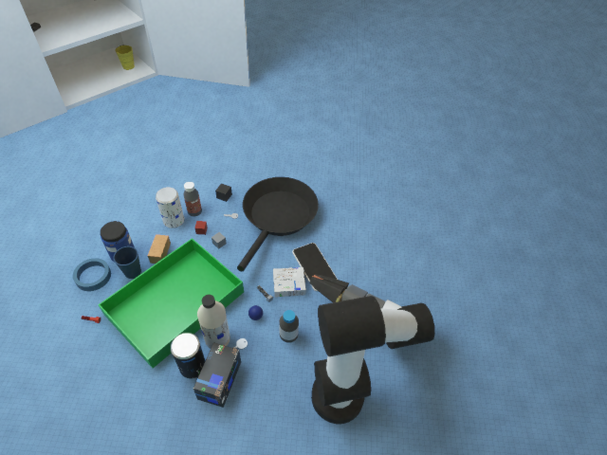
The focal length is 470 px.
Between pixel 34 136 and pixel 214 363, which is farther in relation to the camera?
pixel 34 136

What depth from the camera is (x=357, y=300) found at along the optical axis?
0.873m

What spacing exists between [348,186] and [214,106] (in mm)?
663

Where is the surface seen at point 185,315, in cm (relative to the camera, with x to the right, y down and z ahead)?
(-31.9, 23.7, 125.9)

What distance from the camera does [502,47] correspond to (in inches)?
87.28

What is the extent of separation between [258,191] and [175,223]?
0.284m

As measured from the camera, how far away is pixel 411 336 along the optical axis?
1098 millimetres

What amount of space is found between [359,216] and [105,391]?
876mm

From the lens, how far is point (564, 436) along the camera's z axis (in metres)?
1.093

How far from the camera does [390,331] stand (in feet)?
3.158

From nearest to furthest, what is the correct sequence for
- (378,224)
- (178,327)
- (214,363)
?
(214,363) → (178,327) → (378,224)

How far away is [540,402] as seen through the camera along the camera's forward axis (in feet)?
3.747

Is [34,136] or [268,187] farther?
[34,136]

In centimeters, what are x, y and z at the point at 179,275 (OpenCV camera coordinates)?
(-35.6, 13.8, 133.9)

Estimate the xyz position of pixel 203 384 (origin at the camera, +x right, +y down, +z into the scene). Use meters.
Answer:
(-0.230, 0.361, 1.071)

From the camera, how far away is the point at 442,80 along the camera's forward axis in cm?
202.6

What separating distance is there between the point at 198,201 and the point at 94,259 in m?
0.343

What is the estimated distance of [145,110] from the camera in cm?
182.4

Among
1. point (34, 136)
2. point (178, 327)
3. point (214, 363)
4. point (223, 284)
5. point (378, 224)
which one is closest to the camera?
point (214, 363)

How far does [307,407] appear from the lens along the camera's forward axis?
1.117 m

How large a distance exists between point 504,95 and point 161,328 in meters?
1.649

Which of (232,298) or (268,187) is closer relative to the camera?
(232,298)

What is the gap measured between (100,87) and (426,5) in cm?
170.3
